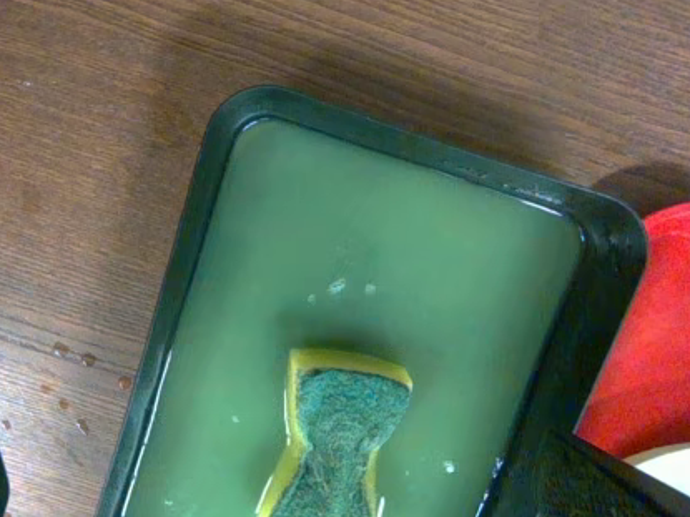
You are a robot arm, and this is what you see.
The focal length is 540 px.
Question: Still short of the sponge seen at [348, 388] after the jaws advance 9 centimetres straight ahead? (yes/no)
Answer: Yes

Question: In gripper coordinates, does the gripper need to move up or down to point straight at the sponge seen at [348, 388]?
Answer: Down

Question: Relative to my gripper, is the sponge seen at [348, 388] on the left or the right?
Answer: right

